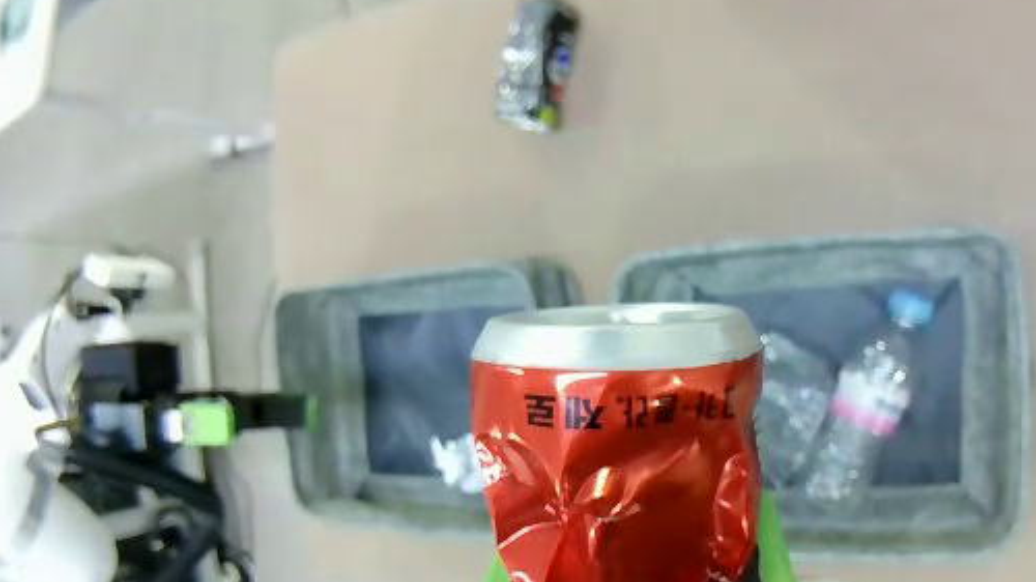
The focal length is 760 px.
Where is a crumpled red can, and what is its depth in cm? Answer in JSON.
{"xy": [620, 522], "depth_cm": 11.3}
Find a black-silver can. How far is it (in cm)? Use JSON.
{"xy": [537, 56], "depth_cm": 59.1}
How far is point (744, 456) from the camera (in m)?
0.122
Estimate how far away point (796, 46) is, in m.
0.557
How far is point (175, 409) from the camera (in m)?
0.402
